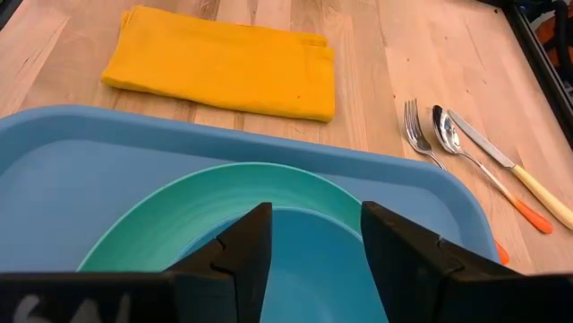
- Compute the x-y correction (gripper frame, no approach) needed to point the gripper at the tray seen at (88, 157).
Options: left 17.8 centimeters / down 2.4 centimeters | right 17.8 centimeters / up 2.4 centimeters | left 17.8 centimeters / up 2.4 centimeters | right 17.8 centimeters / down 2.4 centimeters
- left 17.8 centimeters / down 2.4 centimeters
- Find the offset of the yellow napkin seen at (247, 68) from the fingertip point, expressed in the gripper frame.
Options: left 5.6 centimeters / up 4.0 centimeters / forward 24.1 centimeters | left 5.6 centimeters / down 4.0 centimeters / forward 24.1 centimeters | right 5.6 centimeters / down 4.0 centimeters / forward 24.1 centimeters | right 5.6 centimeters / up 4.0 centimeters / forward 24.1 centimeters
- left 5.6 centimeters / up 4.0 centimeters / forward 24.1 centimeters
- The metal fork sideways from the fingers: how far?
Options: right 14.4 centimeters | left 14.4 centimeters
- right 14.4 centimeters
